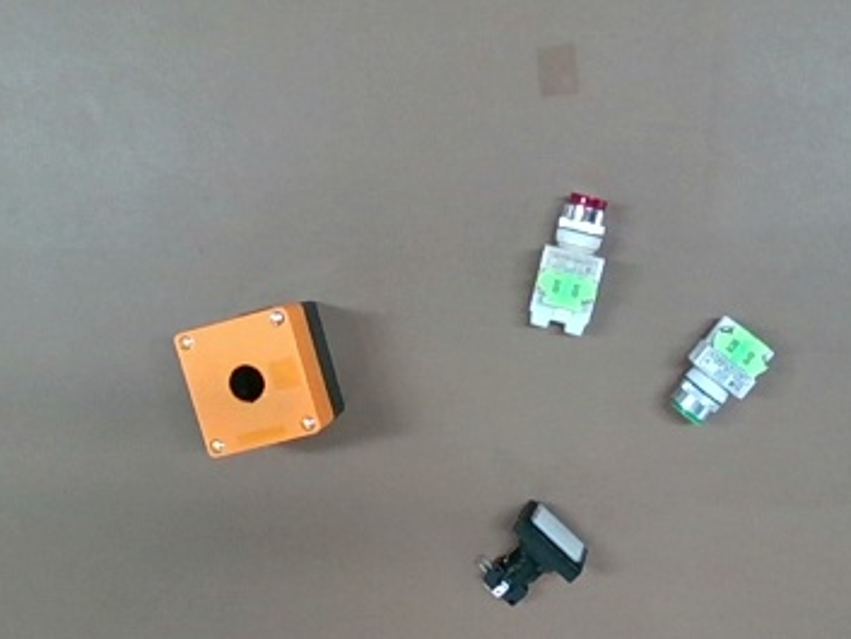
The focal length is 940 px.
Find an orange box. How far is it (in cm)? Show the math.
Pixel: (256, 370)
Edges: (244, 317), (277, 443)
Apparent span = sqrt((277 - 244)**2 + (443 - 317)**2) = 130 px
Physical span ~ 7.6 cm
Depth = focal length * physical span / apparent span = 940 * 7.6 / 130 = 55.0 cm
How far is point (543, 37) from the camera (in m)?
0.56
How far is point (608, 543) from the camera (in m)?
0.61
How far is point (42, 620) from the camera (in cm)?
65.2
